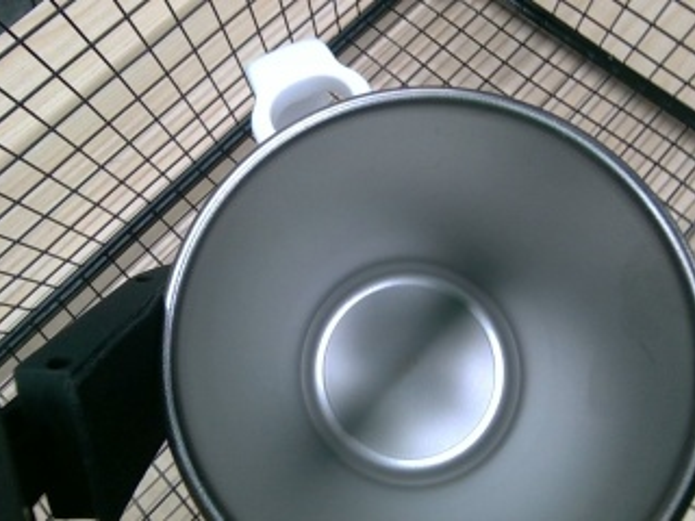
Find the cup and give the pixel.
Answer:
(437, 348)

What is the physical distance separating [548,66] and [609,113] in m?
0.035

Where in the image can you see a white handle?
(302, 74)

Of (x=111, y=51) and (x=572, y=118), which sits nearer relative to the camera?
(x=572, y=118)

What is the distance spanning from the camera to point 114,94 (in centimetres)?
22.5

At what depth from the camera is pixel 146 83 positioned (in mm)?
226

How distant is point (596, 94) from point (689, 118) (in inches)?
1.54

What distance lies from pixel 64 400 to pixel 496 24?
0.740 feet

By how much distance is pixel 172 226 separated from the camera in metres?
0.203

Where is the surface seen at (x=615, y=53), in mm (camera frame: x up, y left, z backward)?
(94, -121, -205)

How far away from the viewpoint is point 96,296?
19.8 cm

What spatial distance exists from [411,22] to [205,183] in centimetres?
12.1

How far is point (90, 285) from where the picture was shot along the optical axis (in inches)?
7.82

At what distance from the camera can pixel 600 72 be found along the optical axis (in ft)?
0.668

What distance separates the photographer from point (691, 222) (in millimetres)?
181

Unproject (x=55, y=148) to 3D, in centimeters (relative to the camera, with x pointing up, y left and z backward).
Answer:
(5.1, 13.2, -22.1)

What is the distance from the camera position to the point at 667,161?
0.191 m
